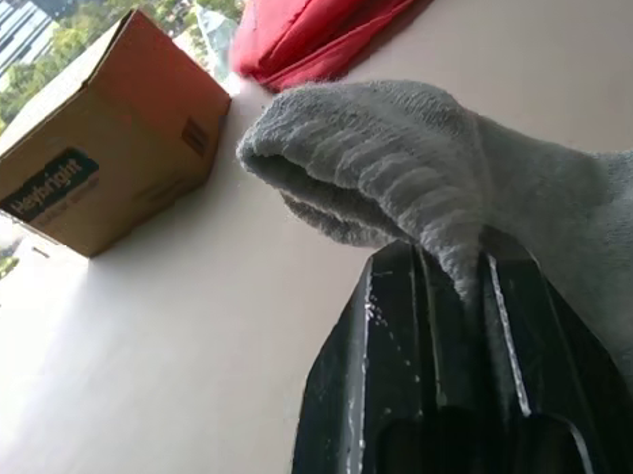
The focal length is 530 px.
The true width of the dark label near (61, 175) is 2.2 cm.
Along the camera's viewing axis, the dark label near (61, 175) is 34.7 cm out.
